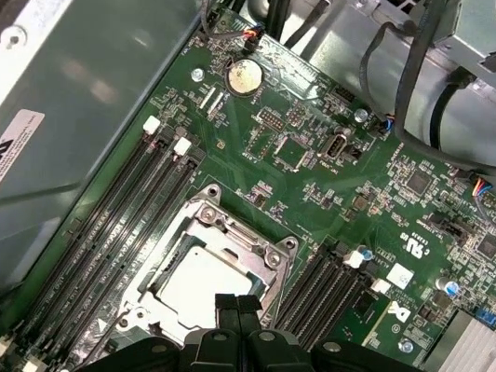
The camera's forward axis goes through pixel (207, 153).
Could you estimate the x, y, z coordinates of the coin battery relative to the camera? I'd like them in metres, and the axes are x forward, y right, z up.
(0.214, 0.018, 0.044)
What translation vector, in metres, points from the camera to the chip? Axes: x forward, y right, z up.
(0.210, -0.006, -0.075)
